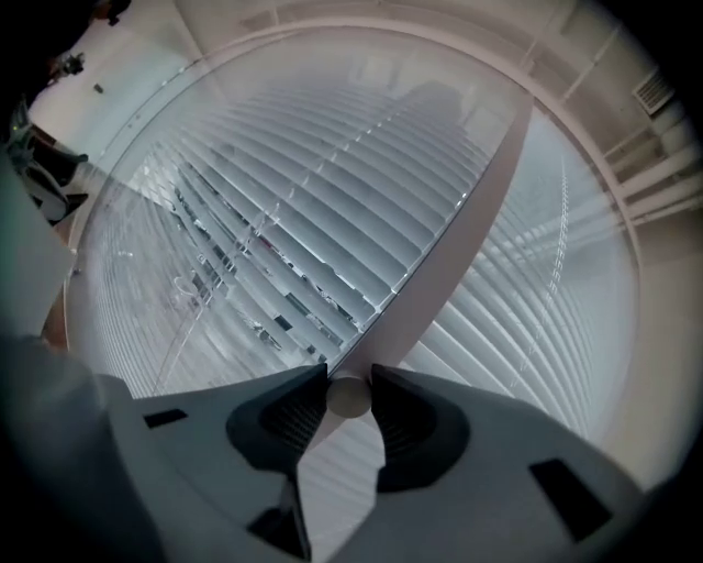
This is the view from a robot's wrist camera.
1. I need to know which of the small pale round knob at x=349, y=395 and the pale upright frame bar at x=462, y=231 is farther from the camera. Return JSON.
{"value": "pale upright frame bar"}
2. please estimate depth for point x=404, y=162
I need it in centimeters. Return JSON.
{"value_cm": 15.5}
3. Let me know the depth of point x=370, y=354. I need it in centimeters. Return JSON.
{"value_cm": 11.9}
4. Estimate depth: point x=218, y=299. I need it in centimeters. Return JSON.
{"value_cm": 13.6}
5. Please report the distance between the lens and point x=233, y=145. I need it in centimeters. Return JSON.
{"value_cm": 16.7}
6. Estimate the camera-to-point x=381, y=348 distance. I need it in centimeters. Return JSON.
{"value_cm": 11.9}
